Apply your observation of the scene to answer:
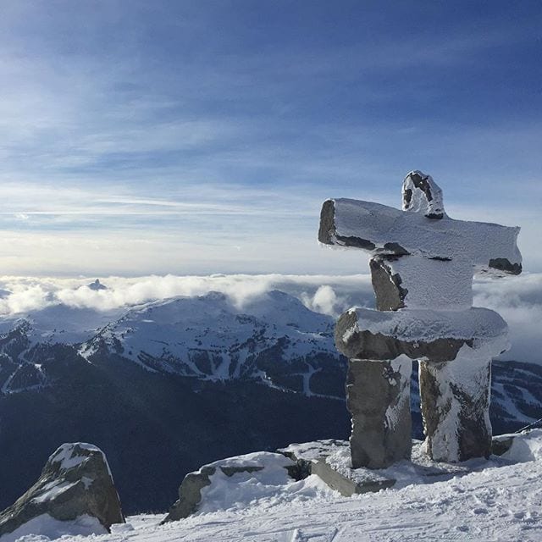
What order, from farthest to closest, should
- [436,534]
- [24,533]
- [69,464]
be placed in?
[69,464], [24,533], [436,534]

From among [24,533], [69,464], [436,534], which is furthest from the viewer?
[69,464]

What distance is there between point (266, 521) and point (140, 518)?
816cm

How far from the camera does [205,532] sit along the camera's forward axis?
19.5 feet

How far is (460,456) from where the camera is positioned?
10.6m

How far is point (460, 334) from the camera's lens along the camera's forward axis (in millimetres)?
10273

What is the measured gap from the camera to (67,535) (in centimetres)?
920

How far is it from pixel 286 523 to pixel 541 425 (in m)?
11.5

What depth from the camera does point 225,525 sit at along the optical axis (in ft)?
20.1

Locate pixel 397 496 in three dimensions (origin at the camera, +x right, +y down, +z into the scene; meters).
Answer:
(1.48, 2.63, 6.56)

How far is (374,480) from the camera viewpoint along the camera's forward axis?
377 inches

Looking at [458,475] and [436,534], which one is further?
[458,475]

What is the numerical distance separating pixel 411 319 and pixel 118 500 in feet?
23.0

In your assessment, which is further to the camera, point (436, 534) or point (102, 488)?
point (102, 488)

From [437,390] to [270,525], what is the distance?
20.0 feet

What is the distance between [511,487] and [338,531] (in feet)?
6.99

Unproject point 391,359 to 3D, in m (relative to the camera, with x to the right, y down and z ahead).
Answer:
(2.14, 1.57, 9.96)

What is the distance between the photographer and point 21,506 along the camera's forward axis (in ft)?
33.8

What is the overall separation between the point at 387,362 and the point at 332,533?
540 centimetres

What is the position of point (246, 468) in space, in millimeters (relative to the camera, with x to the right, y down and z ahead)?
(-502, 3974, 11297)

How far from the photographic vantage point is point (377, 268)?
35.8 ft

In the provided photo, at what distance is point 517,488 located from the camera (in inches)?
238

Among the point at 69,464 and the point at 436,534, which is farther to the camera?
the point at 69,464
